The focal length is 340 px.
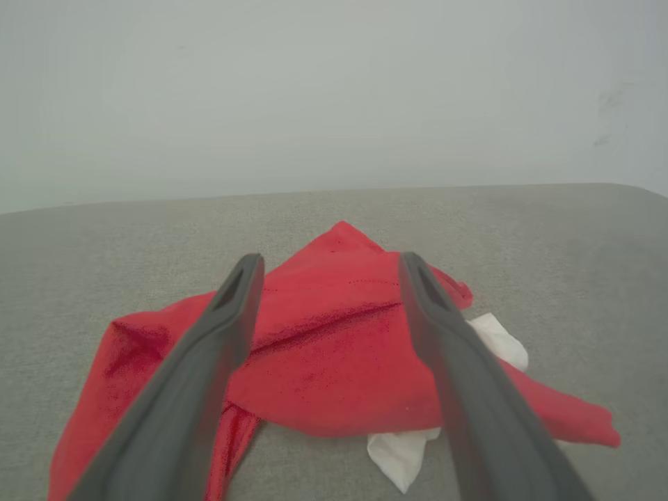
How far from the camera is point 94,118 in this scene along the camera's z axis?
53.9 cm

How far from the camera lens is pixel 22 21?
0.449 m

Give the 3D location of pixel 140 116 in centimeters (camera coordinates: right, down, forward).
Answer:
(-31.6, -21.9, 55.0)

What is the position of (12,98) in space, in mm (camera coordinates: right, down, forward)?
(-495, -234, 503)

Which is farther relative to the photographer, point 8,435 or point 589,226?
point 589,226

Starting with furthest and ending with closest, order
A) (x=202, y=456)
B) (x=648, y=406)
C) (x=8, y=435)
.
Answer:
(x=648, y=406) > (x=8, y=435) > (x=202, y=456)

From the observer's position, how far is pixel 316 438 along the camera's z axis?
0.206m

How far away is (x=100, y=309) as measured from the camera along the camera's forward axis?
27.6cm

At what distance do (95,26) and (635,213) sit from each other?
82.2 centimetres

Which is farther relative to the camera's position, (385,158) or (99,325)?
(385,158)

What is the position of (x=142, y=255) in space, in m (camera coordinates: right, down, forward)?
(-0.188, 0.005, 0.336)

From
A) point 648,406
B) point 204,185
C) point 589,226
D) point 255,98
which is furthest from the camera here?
point 204,185

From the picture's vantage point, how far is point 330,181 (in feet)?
2.191

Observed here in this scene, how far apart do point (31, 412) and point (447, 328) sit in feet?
0.870

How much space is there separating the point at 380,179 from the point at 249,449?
1.864 feet

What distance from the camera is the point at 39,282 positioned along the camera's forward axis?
302 mm

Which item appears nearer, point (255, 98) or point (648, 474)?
point (648, 474)

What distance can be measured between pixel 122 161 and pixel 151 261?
361 millimetres

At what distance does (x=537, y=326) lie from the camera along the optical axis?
281mm

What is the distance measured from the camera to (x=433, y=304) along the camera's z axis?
0.276ft

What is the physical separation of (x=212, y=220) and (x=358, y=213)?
0.562 ft

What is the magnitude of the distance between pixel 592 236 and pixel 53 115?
0.793 m

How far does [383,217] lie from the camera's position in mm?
413
